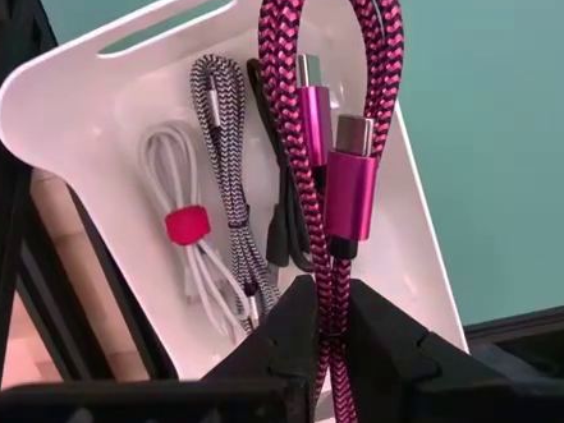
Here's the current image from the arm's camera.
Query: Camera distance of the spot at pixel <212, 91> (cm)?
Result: The depth is 20.7 cm.
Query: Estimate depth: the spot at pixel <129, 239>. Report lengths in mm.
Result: About 204 mm from the camera.
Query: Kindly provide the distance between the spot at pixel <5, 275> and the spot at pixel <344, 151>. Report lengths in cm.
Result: About 12.9 cm.
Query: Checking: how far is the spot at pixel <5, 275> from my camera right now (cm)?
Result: Its depth is about 14.4 cm.
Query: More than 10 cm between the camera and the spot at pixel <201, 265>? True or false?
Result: true
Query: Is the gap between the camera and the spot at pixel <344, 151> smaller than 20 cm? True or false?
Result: true
